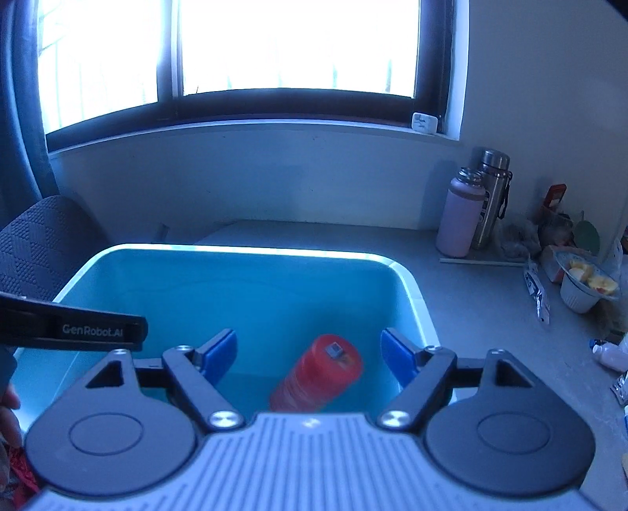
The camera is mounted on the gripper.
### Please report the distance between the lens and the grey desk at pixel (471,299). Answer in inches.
18.9 in

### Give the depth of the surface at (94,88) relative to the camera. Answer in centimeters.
61.2 cm

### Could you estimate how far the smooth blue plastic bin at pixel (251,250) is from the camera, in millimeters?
262 mm

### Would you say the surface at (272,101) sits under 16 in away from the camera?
nope

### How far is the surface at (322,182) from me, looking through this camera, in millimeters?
644 mm

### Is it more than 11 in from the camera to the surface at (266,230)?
yep

